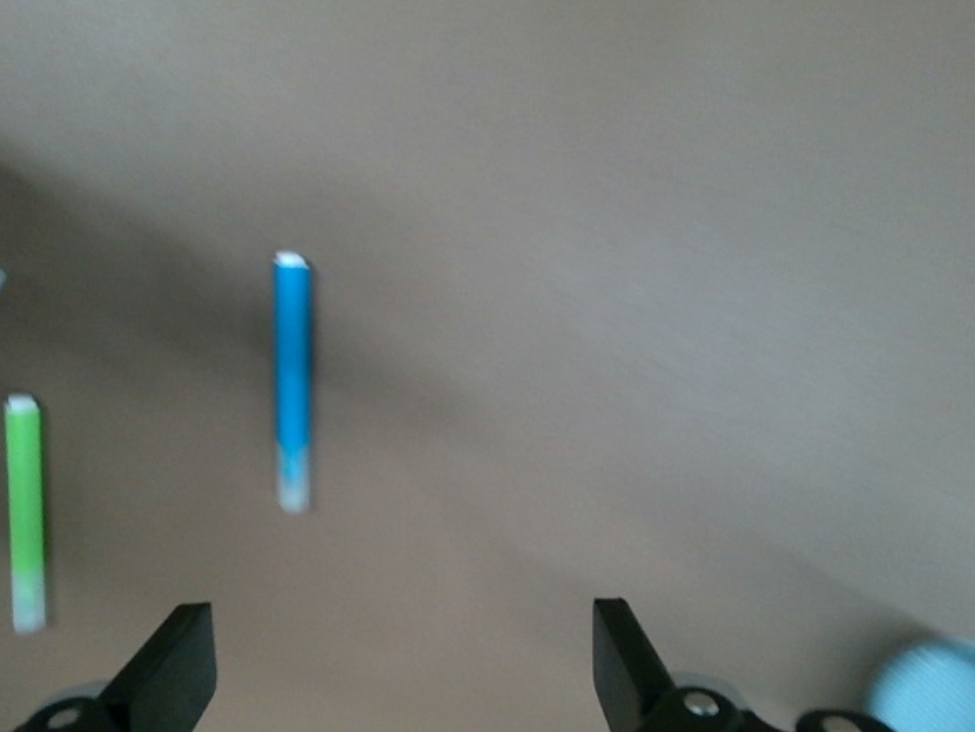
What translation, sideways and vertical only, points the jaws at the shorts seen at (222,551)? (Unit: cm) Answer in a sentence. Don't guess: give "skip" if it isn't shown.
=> skip
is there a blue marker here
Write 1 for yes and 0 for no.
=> 1
